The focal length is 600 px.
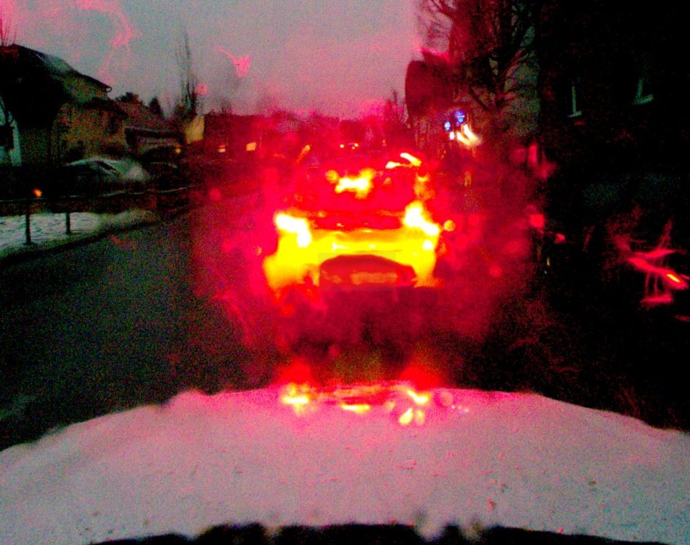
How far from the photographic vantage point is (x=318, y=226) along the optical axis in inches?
239

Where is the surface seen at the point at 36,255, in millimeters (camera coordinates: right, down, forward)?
(-5189, -300, 10226)

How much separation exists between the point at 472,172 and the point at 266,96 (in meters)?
22.6

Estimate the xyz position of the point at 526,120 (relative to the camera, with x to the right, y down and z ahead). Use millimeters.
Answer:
(7209, -5907, 23298)

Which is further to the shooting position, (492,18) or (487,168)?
(487,168)

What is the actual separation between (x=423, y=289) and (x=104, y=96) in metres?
57.9

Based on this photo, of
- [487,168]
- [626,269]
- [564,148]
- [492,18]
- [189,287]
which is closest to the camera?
[626,269]

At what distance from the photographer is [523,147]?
76.9 feet

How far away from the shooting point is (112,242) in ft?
38.6

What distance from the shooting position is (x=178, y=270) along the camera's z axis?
28.4 ft

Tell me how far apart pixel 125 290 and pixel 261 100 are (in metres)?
38.7

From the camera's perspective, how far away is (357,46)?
18.8ft

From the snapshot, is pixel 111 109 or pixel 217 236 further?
pixel 111 109

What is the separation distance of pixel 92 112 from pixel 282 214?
163 ft

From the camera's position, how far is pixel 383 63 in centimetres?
570

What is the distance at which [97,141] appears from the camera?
50587 millimetres

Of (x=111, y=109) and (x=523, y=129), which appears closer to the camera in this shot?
(x=523, y=129)

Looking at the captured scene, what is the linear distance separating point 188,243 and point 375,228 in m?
6.11

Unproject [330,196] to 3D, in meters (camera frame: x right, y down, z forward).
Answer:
(-0.16, -0.77, 6.12)

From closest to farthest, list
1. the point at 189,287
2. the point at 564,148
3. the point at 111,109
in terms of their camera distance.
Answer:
the point at 189,287 → the point at 564,148 → the point at 111,109

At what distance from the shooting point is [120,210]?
17497 mm

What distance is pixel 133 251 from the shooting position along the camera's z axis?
1056 cm

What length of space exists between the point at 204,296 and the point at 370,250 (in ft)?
7.30
